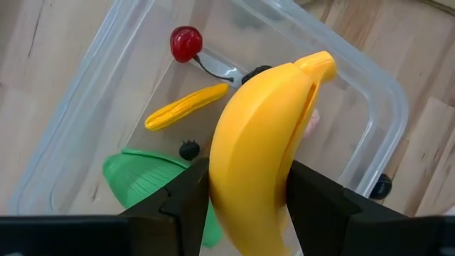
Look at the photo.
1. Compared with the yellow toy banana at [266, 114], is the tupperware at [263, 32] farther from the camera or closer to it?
farther
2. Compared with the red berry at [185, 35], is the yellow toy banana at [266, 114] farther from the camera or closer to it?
closer
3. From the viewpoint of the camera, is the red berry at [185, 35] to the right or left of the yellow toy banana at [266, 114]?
left
